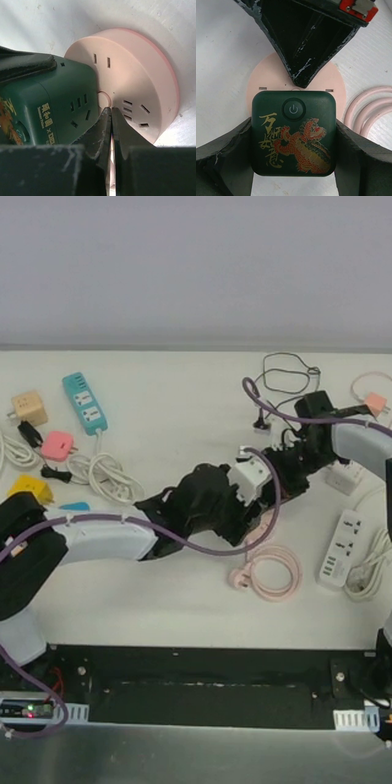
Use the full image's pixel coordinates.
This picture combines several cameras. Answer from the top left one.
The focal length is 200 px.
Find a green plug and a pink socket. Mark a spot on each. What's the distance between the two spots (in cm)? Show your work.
Green plug: at (49, 106), depth ~ 12.2 cm
Pink socket: at (135, 73), depth ~ 12.3 cm
Difference across the image ~ 5.7 cm
Depth difference = 12.3 - 12.2 = 0.1 cm
Distance = sqrt(difference across the image**2 + depth difference**2) = sqrt(5.7**2 + 0.1**2) = 5.7 cm
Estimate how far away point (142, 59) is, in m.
0.121
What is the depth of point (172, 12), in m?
0.123
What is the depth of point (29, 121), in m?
0.116
